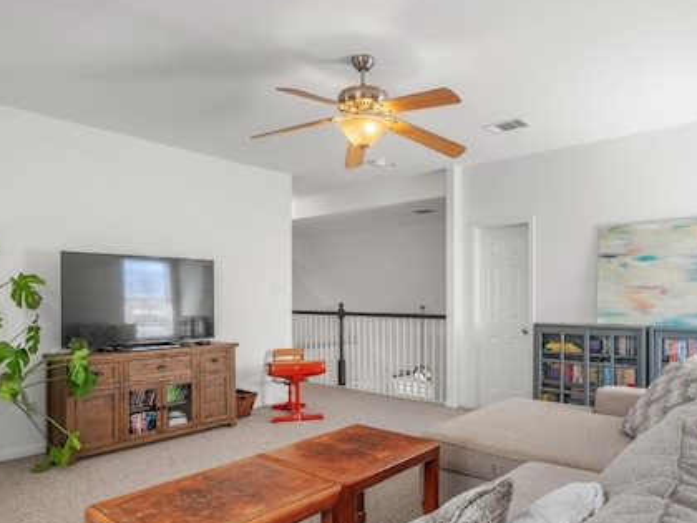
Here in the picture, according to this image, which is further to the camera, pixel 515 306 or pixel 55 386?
pixel 515 306

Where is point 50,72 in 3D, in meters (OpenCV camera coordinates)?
(-1.87, -1.18, 3.29)

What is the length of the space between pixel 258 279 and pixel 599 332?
11.5ft

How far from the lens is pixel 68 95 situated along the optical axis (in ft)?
12.0

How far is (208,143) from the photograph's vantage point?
473 cm

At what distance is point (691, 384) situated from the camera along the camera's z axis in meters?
2.25

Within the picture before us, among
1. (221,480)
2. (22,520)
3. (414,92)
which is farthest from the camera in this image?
(414,92)

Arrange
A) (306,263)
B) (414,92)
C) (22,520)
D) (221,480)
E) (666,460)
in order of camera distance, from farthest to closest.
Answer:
(306,263), (414,92), (22,520), (221,480), (666,460)

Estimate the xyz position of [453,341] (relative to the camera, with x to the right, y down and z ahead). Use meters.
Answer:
(1.17, 0.88, 5.35)

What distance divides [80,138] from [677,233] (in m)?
5.04

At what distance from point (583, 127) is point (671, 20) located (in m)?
1.62

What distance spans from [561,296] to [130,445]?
403 cm

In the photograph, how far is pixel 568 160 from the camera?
469 centimetres

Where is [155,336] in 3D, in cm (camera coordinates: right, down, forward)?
(-168, 66, 439)

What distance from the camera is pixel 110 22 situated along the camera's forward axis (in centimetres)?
269

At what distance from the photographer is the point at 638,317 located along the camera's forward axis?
4130mm

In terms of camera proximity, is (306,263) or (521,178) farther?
(306,263)

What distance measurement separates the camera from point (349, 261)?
28.6 feet

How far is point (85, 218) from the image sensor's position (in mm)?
4302

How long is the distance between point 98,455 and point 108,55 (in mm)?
2832

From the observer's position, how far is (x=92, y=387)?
3.63 metres

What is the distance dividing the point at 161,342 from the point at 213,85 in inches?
88.7

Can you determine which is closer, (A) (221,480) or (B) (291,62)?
(A) (221,480)
